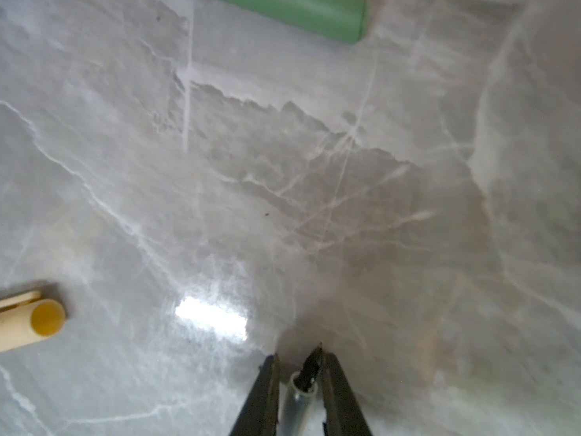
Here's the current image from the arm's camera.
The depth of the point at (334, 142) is 86 millimeters.
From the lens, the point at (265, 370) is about 85 millimeters away.
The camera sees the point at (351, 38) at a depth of 76 millimeters.
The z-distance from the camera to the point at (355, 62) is 82 millimeters.
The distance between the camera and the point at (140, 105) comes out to 91 millimeters.
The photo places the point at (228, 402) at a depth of 103 millimeters.
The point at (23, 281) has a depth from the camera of 105 millimeters.
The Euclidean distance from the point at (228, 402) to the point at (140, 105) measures 106 millimeters.
